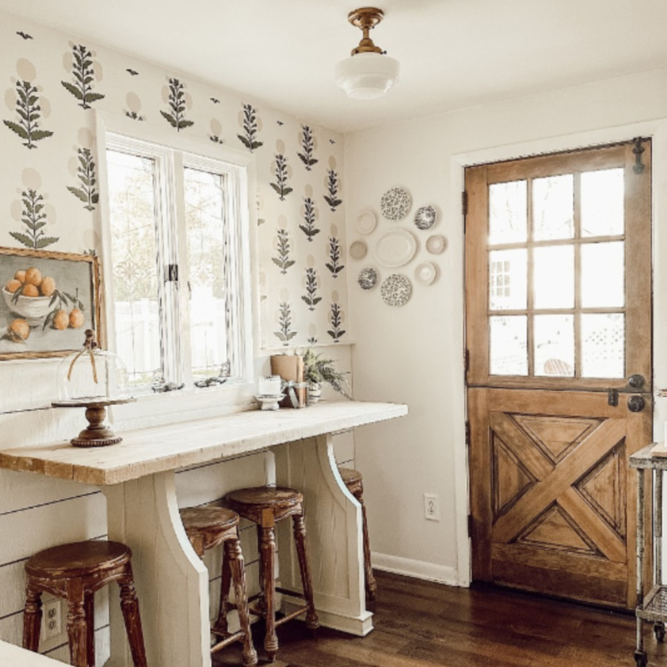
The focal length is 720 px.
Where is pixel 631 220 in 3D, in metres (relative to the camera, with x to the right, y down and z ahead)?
(1.34, -0.51, 3.25)

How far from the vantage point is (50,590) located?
2246mm

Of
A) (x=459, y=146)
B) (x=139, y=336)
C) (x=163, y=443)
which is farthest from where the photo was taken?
(x=459, y=146)

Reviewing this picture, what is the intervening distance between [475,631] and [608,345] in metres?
1.41

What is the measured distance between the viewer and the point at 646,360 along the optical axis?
10.6 ft

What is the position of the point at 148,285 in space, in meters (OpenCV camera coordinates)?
(-0.78, -0.20, 3.05)

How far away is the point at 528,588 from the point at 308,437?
1434mm

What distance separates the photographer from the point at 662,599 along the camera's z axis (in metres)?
2.92

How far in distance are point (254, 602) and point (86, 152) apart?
2084 mm

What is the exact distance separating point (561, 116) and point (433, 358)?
1.33 metres

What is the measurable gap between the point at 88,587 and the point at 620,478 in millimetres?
2356

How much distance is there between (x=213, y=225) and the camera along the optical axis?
337cm

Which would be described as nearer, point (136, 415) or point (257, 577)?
point (136, 415)

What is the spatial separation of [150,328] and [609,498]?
2228mm

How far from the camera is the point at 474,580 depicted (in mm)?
3729

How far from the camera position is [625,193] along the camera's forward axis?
129 inches

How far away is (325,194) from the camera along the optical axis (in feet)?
12.9

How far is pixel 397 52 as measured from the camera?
2859 millimetres

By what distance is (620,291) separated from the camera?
3303 mm

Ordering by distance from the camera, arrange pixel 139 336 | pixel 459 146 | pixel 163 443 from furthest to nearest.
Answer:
pixel 459 146 → pixel 139 336 → pixel 163 443

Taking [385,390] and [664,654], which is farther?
[385,390]

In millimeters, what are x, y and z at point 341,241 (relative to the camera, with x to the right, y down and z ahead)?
(43, -515, 4070)
